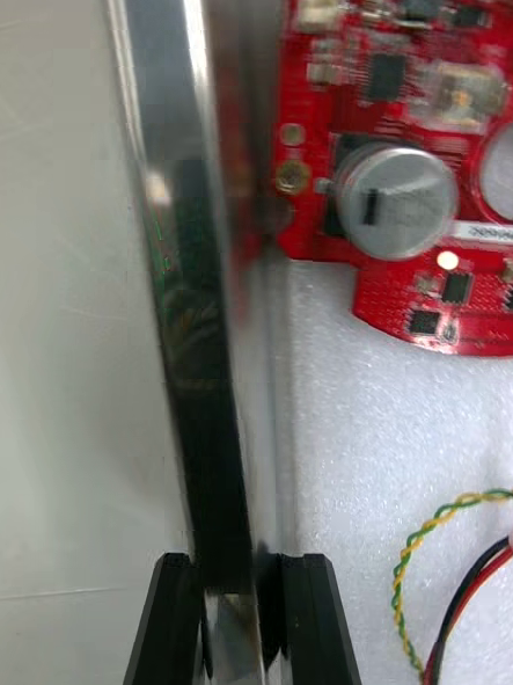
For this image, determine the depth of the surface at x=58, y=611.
12.5 centimeters

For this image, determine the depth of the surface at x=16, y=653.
13.0 centimeters

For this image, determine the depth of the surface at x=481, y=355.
9.7 centimeters

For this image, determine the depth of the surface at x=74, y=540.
11.8 centimeters

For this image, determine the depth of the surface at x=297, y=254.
9.0 centimeters

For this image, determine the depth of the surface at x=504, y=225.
8.8 centimeters

